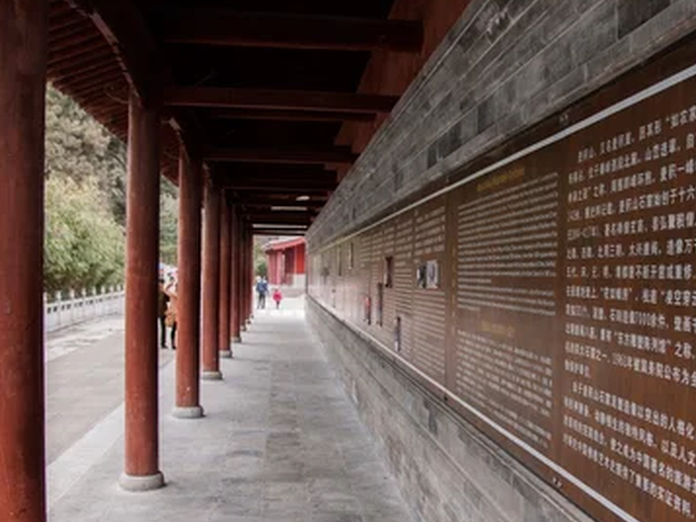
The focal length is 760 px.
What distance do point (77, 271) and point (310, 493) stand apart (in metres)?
22.3

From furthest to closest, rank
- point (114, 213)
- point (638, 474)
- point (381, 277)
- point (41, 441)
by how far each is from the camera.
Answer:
point (114, 213)
point (381, 277)
point (41, 441)
point (638, 474)

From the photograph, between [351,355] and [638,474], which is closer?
[638,474]

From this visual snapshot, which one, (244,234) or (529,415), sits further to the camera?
(244,234)

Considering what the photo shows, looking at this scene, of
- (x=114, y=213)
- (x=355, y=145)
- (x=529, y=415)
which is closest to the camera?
(x=529, y=415)

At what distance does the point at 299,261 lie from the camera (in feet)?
161

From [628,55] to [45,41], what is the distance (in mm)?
2682

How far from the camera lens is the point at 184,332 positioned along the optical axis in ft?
29.4

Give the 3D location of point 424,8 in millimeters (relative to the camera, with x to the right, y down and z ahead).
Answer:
(562, -1831, 5563)

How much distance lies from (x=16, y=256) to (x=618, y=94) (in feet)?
8.50

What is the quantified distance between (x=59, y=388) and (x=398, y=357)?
25.3 ft

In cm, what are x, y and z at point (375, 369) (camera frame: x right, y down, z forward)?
(28, 109, 754)

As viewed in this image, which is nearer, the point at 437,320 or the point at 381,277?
the point at 437,320

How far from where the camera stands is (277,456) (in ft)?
23.7

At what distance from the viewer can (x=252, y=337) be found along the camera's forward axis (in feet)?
66.9

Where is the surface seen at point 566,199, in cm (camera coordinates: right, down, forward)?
(71, -20, 242)

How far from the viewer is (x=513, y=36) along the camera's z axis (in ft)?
9.97

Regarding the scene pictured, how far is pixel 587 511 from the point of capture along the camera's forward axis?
7.25 feet

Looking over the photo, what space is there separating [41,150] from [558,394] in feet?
8.10

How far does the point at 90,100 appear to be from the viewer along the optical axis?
277 inches

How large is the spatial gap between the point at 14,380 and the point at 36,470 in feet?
1.38

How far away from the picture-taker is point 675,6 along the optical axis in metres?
1.79

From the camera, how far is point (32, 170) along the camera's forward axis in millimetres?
3482
